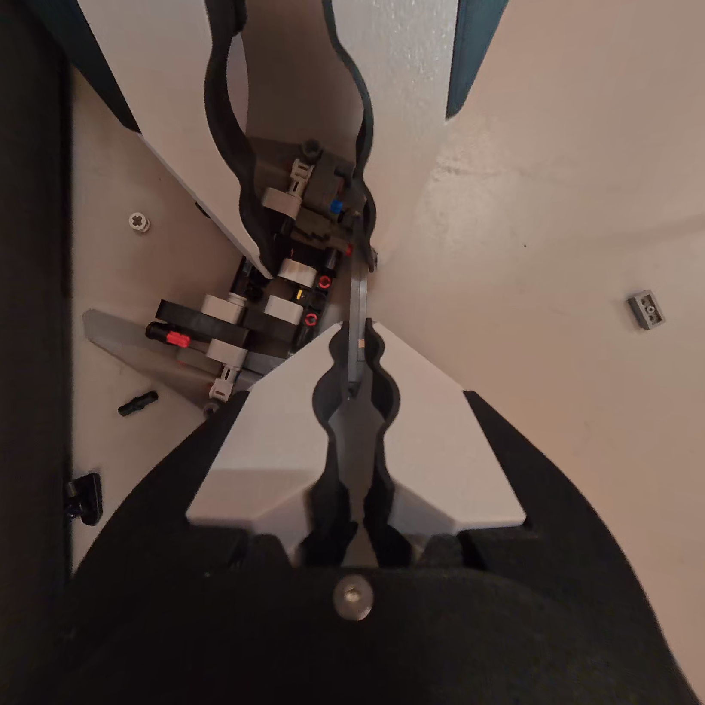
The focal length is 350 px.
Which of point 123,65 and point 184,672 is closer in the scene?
point 184,672

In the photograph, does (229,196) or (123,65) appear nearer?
(123,65)

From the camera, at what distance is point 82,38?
0.241 ft

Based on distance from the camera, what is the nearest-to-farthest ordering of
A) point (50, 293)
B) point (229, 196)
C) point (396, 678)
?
point (396, 678)
point (229, 196)
point (50, 293)

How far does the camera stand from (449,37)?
73 millimetres

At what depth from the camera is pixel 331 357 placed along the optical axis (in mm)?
108

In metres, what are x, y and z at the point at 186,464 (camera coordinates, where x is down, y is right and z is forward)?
(0.024, -0.035, 0.074)

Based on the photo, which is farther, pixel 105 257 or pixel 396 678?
pixel 105 257

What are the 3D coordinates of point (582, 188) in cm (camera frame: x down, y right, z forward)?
(-7.3, 10.3, 15.4)

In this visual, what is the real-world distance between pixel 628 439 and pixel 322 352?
14.7 cm

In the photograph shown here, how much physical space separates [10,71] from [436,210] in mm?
177

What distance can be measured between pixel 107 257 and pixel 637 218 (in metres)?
0.237

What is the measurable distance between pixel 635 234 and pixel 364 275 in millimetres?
124

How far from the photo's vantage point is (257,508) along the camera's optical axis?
6.5cm

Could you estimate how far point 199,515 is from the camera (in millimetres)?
64

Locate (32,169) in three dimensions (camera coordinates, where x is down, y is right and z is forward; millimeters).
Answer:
(-74, -129, 142)

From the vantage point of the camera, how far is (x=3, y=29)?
13.7 cm

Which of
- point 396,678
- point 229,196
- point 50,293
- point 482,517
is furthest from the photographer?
point 50,293

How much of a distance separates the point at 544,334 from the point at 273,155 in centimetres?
14.5

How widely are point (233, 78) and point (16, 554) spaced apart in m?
0.197

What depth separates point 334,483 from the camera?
75 mm

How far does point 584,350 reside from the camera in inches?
6.09

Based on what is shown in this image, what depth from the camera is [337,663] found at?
0.140ft
